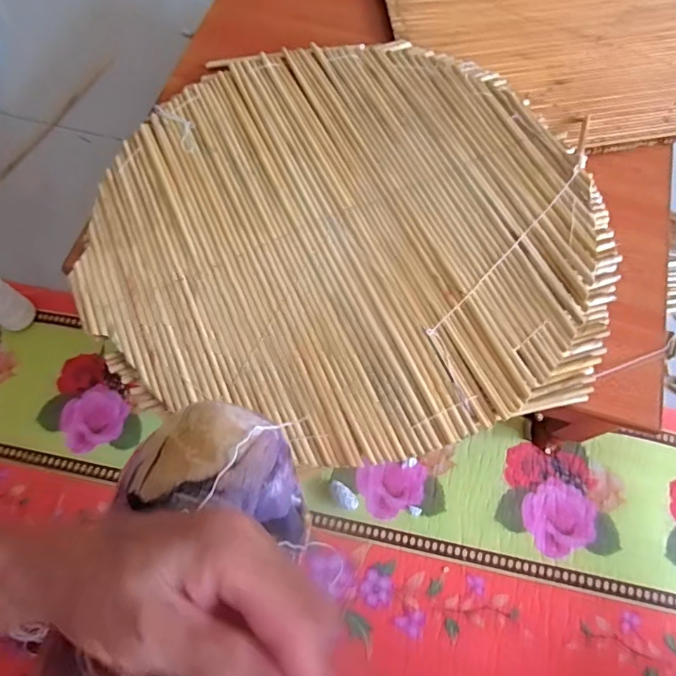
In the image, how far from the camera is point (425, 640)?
635 millimetres

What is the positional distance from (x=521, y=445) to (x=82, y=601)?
25.92 inches

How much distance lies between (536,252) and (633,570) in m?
0.447

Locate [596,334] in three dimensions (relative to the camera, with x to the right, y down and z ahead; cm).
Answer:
(27.1, -0.3, 54.1)

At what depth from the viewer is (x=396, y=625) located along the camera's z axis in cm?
63.7

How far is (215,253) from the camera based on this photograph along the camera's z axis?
569 mm

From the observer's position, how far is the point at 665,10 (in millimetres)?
751

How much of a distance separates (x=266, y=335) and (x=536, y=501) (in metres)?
0.456

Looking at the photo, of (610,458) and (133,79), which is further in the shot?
(133,79)

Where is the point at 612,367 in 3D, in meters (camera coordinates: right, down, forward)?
(0.294, 0.032, 0.551)

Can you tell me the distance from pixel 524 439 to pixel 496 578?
0.637 feet

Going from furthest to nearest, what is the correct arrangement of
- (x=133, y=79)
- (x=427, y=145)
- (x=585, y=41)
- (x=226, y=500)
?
(x=133, y=79)
(x=585, y=41)
(x=427, y=145)
(x=226, y=500)

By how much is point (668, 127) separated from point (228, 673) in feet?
2.546

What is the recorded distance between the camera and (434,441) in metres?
0.497

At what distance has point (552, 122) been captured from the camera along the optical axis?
2.145 ft

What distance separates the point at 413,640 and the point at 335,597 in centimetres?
11.2

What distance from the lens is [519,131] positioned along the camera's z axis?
613 millimetres

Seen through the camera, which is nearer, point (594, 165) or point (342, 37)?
point (594, 165)

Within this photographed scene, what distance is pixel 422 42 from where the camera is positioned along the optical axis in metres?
0.704

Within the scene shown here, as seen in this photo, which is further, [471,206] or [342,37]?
[342,37]

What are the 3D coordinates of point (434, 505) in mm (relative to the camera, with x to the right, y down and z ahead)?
(134, 235, 697)

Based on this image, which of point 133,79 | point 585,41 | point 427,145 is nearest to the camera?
point 427,145

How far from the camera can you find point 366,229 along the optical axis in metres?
0.578
